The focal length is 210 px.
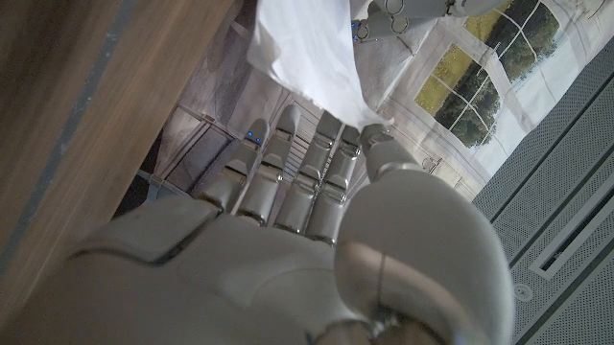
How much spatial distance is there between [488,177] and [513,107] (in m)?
0.20

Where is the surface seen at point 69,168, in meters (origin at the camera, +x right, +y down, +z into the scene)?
(-0.272, -0.012, 0.240)

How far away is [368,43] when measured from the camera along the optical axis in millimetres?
500

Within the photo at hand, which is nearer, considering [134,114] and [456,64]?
[134,114]

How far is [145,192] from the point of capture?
19.91 inches

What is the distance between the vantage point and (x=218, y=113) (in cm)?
48.4

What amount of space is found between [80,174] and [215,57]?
30.9 centimetres

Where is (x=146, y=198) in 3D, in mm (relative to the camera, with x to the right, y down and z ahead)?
(-396, 42, 512)

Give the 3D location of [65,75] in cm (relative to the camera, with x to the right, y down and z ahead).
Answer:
(-19.7, -7.8, 17.1)

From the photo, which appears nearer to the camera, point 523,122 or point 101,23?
point 101,23

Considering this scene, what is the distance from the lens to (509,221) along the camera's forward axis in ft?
3.86

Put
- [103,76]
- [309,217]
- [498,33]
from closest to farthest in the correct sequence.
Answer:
[309,217], [103,76], [498,33]

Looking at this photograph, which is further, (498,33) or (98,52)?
(498,33)

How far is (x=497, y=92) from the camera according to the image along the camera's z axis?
57.5 cm

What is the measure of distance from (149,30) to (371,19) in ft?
0.78

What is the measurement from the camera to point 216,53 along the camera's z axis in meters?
0.45

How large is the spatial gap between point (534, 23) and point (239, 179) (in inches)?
31.51

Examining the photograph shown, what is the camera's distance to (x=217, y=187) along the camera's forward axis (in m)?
0.11

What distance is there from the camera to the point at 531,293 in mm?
977

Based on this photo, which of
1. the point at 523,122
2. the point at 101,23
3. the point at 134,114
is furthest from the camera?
the point at 523,122

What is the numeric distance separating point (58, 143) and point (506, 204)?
5.626ft

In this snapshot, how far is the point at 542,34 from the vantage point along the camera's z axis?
1.764ft

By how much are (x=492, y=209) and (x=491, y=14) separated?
3.695 ft
